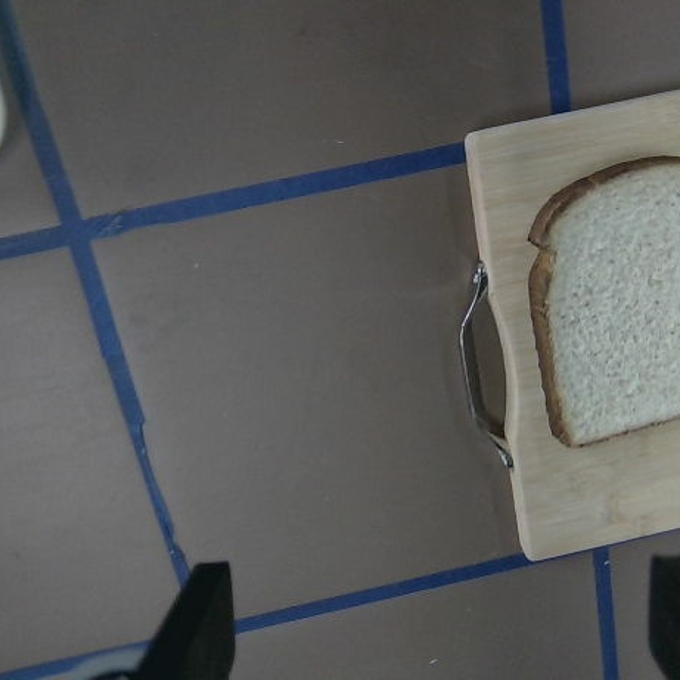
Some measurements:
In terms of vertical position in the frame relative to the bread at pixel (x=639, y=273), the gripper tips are further down.
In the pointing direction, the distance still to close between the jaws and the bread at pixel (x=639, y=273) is 0.179 meters.
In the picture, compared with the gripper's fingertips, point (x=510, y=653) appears lower.
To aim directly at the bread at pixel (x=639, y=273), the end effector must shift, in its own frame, up.
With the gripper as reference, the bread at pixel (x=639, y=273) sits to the right.
